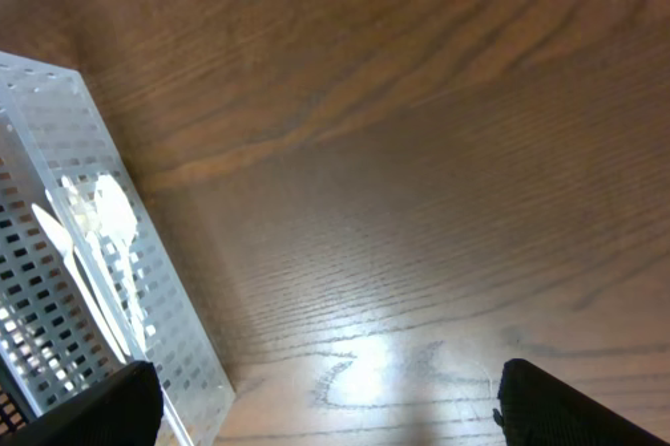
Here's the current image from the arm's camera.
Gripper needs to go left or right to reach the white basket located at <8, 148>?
left
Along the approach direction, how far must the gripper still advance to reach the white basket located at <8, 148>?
roughly 11.9 inches
